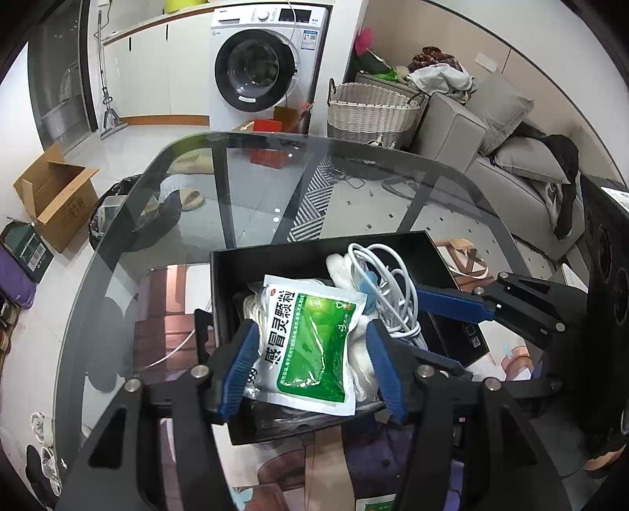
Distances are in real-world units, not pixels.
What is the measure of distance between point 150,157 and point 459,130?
1.553 metres

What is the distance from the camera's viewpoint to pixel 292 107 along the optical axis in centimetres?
104.3

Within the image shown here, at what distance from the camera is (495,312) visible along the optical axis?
0.113m

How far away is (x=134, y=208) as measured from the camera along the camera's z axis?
0.884 feet

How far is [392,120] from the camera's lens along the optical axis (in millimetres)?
851

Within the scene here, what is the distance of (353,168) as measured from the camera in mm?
407

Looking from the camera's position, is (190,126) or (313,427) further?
(190,126)

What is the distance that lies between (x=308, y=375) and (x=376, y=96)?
1.351 meters

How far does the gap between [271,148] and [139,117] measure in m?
1.724

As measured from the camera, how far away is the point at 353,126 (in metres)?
0.870

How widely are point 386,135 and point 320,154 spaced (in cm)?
67.9

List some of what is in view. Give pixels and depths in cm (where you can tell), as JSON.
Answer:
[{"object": "grey sofa", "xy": [449, 124], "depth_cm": 78.7}, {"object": "washing machine", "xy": [260, 67], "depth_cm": 90.7}, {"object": "coiled white cable", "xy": [393, 291]}, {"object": "black open box", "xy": [275, 258], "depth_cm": 16.2}, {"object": "green-and-white medicine sachet", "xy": [311, 346], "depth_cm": 13.0}, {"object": "glass table", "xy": [354, 189]}]

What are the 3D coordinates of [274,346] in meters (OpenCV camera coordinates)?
(-0.021, 0.048, 0.128)

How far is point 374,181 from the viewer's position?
0.392 metres

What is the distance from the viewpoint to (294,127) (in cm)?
98.5

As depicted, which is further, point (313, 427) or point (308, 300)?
point (308, 300)

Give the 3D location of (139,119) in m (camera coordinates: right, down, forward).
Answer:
(-1.324, -1.087, 1.241)

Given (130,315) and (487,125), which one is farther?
(487,125)
